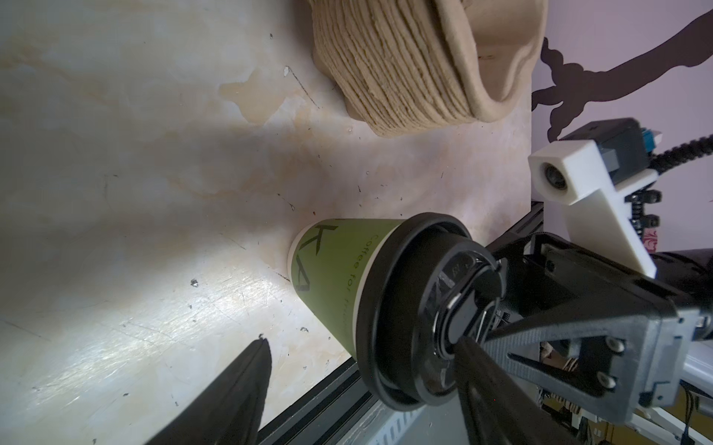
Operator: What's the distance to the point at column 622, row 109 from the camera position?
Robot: 46.6 cm
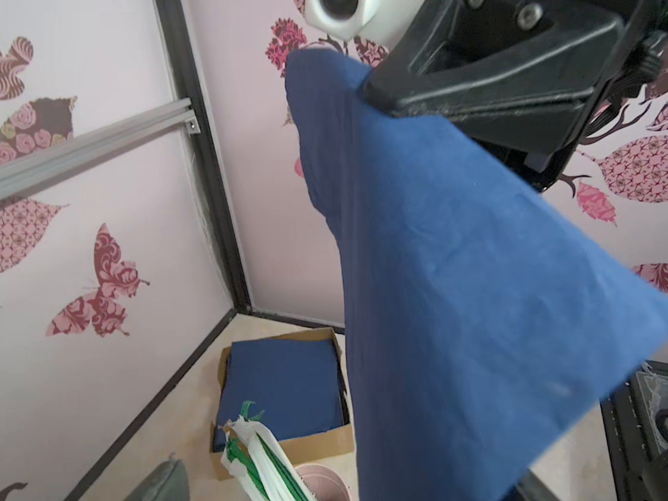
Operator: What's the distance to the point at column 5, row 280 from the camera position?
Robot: 52.1 cm
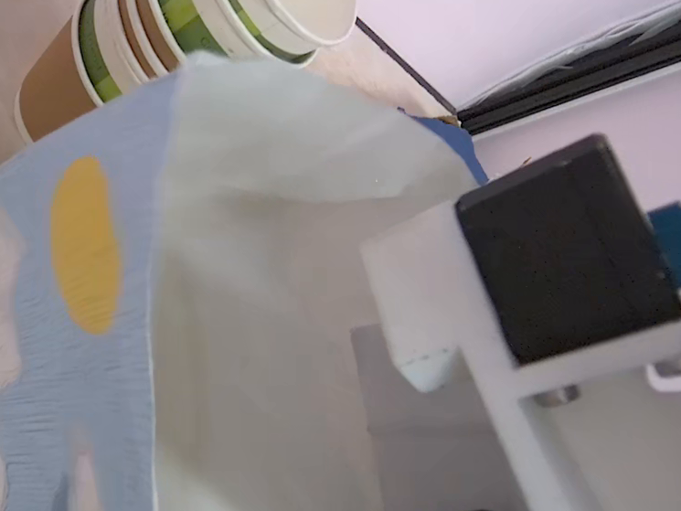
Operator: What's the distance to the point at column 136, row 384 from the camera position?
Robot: 9.5 cm
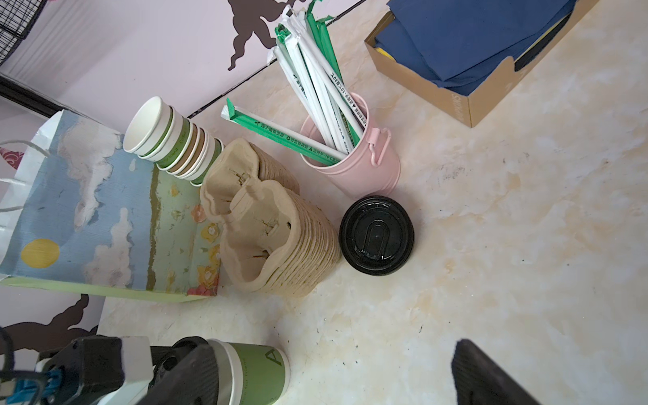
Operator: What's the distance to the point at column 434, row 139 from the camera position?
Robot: 36.5 cm
